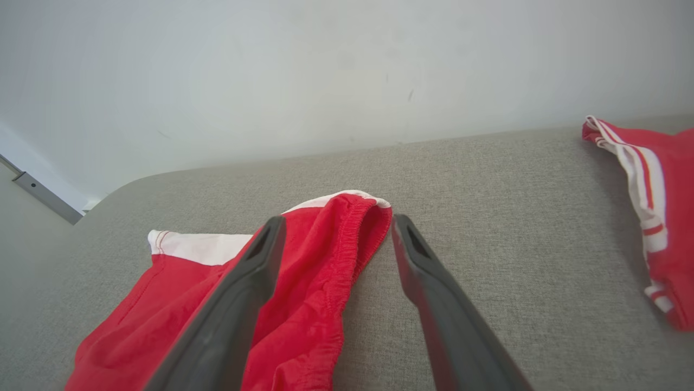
From the camera, how far is point (633, 139) in inches?
Approx. 6.6 in.

How far is point (603, 250) from where the picture was taken in inches?
Approx. 5.4 in.

Need depth of point (622, 142) from the camera. In inches, please.
Approx. 6.5 in.

